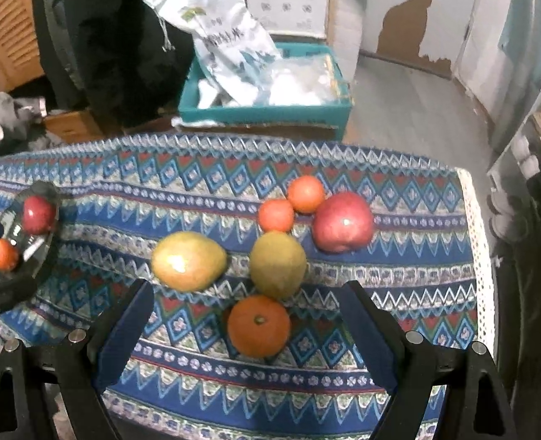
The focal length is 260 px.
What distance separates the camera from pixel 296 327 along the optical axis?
272mm

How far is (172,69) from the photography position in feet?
1.764

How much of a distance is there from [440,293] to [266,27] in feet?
2.337

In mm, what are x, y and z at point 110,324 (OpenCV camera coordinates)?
(-55, 37, 72)

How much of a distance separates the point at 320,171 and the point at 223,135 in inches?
6.32

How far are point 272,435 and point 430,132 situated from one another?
120.8cm

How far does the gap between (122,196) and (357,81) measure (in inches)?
48.12

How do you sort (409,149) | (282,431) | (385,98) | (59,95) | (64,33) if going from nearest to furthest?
(282,431) < (64,33) < (59,95) < (409,149) < (385,98)

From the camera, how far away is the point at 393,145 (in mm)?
902

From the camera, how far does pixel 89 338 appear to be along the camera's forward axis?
0.206ft

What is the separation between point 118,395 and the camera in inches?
7.88

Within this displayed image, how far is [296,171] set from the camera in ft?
1.171

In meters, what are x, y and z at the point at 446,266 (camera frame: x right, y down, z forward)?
(0.243, 0.063, 0.288)

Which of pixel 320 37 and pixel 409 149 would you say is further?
pixel 409 149

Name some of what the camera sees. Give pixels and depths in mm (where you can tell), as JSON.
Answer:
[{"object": "orange", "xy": [258, 326], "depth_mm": 224}, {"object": "red apple", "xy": [38, 214], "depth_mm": 283}, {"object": "tomato", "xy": [2, 255]}, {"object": "glass plate", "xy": [30, 248]}]

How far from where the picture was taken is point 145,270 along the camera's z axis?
0.294 metres

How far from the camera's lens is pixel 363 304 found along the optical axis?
0.093 m

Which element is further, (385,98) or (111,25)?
(385,98)
